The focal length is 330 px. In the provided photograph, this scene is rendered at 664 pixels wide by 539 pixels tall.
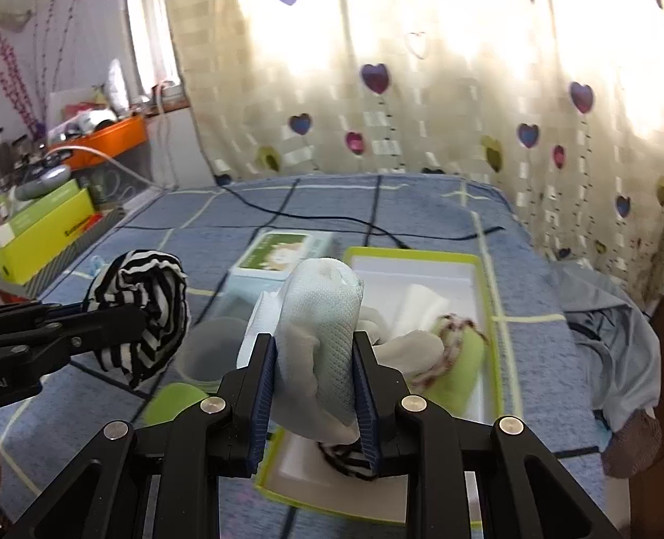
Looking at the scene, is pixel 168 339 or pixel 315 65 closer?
pixel 168 339

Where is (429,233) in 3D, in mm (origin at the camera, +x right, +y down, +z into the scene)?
(144, -52, 458)

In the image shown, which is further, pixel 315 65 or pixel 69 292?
pixel 315 65

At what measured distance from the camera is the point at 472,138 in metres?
0.568

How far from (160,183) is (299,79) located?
531 mm

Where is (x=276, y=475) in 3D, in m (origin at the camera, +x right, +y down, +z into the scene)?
(-0.037, 0.150, 0.198)

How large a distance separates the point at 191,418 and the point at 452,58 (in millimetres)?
636

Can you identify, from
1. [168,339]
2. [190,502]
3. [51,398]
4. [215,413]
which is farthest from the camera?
[51,398]

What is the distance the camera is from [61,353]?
0.100 metres

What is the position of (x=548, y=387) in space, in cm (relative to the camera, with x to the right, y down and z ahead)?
(19.6, 10.7, 23.1)

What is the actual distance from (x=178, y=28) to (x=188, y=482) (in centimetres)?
72.4

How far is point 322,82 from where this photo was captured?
554 mm

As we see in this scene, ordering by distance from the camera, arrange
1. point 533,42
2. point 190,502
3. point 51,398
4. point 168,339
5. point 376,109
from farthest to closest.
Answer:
point 376,109
point 533,42
point 51,398
point 168,339
point 190,502

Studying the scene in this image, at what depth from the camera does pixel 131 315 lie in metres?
0.136

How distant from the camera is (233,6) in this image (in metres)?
0.456

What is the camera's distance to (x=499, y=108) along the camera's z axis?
0.493 m

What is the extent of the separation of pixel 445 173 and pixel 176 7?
2.144 feet

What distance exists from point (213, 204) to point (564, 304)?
0.743m

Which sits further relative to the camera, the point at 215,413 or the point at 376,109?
the point at 376,109

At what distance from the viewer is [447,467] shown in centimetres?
5.8

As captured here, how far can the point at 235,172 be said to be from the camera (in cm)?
71.2

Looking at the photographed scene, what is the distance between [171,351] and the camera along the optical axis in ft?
0.563

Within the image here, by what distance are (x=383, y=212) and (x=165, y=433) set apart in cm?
49.0
